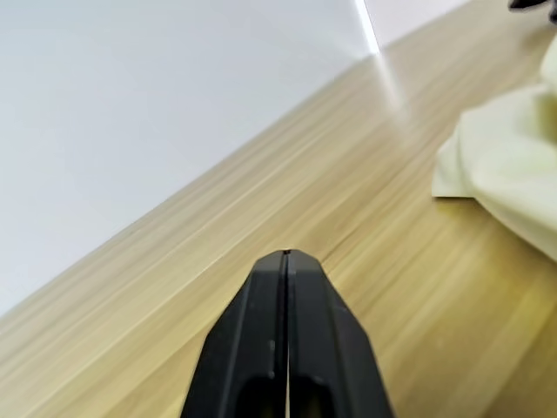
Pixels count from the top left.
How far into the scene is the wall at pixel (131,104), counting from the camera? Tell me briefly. Looks like 20 in.
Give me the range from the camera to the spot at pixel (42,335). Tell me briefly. Somewhere near 13 in.
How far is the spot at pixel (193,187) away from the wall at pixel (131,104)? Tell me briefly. About 8 in.
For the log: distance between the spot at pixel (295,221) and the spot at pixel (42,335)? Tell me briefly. Roughly 14 in.
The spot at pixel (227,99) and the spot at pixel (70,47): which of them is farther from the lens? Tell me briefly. The spot at pixel (227,99), by depth.
